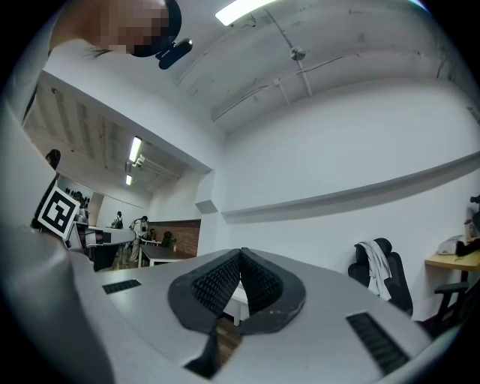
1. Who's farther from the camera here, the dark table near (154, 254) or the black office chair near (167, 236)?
The black office chair
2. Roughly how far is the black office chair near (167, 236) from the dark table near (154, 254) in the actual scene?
137.7 centimetres
